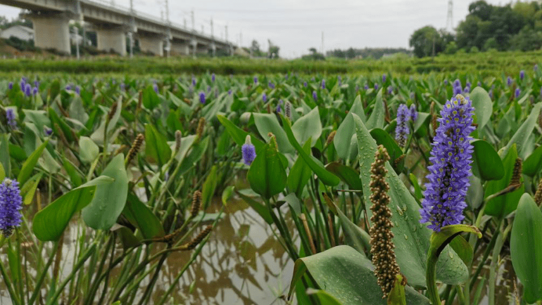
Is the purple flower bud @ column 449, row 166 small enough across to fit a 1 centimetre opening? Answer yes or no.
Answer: No
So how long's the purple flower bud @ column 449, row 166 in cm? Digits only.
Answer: 11.7
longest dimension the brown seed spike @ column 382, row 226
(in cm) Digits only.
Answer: 11.8
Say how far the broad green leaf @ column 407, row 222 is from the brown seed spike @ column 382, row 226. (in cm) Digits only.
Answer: 13.0
